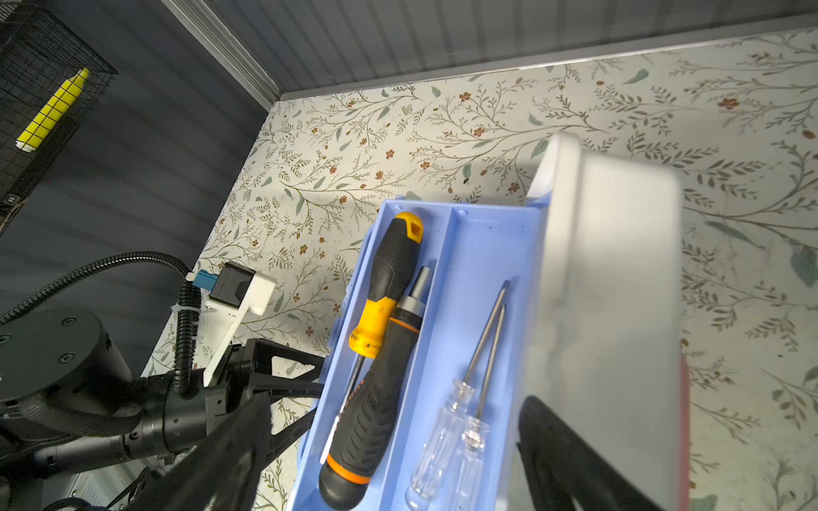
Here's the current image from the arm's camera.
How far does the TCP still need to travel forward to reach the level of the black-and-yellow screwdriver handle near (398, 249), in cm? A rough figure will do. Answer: 15
